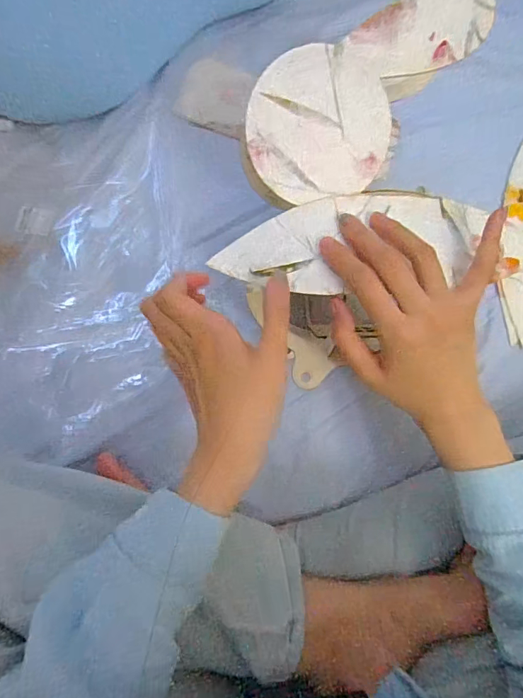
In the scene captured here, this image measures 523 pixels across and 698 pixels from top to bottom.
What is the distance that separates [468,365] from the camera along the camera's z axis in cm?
32.3

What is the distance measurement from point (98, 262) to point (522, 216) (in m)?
0.489

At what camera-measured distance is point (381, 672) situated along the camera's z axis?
36.4cm

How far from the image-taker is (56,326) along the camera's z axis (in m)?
0.441

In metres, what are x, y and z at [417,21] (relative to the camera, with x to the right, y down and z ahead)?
(0.112, -0.235, 0.309)

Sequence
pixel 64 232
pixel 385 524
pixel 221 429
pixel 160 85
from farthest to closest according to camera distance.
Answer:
pixel 160 85
pixel 64 232
pixel 385 524
pixel 221 429

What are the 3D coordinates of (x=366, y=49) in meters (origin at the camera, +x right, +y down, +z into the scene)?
(0.075, -0.215, 0.309)

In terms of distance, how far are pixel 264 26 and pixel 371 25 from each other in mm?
261

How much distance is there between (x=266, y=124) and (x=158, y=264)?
0.195 meters

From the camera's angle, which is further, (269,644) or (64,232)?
(64,232)

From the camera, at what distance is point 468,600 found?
0.358 metres

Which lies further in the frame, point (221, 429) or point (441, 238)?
point (441, 238)

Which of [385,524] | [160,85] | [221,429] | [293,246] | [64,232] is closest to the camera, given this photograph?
[221,429]

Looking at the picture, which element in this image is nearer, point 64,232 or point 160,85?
point 64,232

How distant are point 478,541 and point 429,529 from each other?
8.0 cm

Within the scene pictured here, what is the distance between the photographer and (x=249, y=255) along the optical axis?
0.341 meters

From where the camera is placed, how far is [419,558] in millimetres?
389

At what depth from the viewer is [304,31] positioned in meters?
0.494

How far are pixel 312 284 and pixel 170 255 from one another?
7.76 inches

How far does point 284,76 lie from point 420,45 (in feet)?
0.333

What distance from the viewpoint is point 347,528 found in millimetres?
423

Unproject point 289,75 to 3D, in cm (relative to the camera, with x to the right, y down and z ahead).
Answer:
(2.0, -19.7, 31.0)

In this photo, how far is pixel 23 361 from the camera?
432mm
